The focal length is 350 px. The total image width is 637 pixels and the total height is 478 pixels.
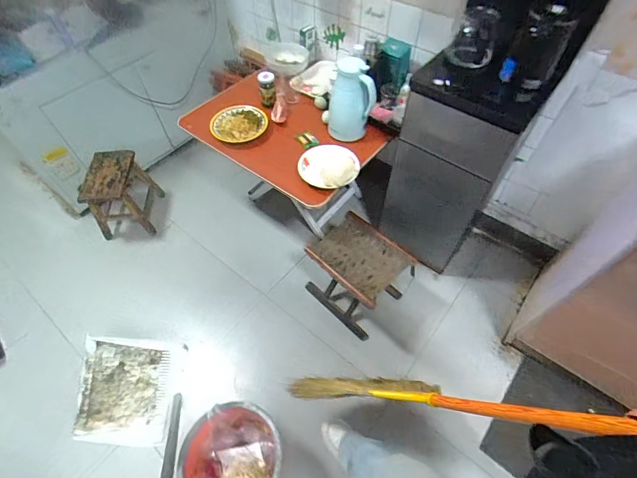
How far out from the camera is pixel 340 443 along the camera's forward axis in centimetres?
101.2

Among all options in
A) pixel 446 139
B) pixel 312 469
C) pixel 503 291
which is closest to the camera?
pixel 312 469

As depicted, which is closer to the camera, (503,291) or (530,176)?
(530,176)

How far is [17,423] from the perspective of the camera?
1138mm

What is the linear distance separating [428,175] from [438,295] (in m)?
0.474

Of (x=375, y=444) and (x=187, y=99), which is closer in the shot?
(x=375, y=444)

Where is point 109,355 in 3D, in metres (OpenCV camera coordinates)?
(-0.493, 0.275, 0.817)

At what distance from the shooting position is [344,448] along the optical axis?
99.4cm

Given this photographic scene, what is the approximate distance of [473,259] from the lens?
1.433 meters

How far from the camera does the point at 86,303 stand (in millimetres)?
1340

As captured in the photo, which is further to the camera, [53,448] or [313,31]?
[313,31]

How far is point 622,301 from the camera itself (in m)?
0.909

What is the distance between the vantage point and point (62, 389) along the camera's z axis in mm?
1182

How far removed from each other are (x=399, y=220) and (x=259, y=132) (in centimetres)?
74.2

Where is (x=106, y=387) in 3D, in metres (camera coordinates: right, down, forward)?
(-0.501, 0.350, 0.816)

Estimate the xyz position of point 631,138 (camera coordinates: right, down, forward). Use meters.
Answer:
(0.894, -0.287, 0.986)

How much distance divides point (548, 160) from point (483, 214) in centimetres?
34.7

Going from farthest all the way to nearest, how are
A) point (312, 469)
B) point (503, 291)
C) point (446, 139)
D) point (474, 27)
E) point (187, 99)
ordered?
1. point (187, 99)
2. point (503, 291)
3. point (446, 139)
4. point (312, 469)
5. point (474, 27)

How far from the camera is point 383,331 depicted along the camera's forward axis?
1.280 m

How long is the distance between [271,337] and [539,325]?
0.894 meters

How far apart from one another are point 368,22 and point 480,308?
1135 mm

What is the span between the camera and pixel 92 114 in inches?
55.68

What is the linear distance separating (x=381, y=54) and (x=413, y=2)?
0.183 meters
